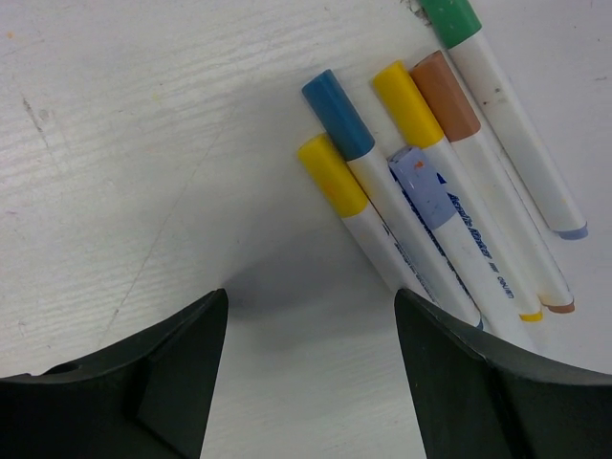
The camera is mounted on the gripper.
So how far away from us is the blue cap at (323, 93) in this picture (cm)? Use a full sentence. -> Seen from the camera, the blue cap at (323, 93) lies at a depth of 12.7 cm.
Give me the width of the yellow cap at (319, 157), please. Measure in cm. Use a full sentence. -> To grasp the yellow cap at (319, 157), the gripper must open about 1.2 cm.
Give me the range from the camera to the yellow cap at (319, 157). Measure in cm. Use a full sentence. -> Relative to the camera, the yellow cap at (319, 157) sits at a depth of 13.3 cm.
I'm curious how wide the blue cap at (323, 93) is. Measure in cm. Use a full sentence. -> From the image, the width of the blue cap at (323, 93) is estimated at 1.2 cm.
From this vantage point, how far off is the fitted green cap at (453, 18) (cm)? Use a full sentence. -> In camera coordinates, the fitted green cap at (453, 18) has a depth of 12.4 cm.
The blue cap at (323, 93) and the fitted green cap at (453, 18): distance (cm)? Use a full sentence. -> The distance of the blue cap at (323, 93) from the fitted green cap at (453, 18) is about 5.0 cm.
